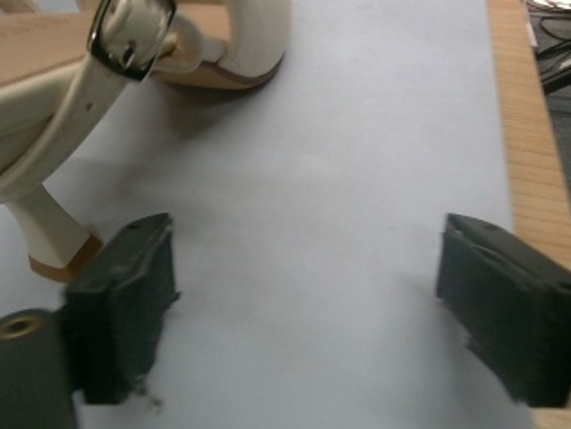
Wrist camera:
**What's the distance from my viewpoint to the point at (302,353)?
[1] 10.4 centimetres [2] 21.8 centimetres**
1

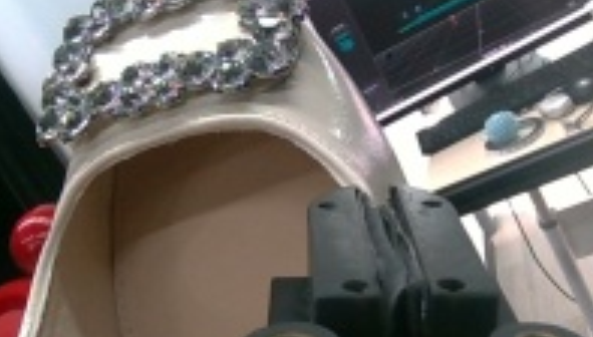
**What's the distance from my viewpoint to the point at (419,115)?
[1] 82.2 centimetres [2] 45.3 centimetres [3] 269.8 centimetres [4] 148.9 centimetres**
4

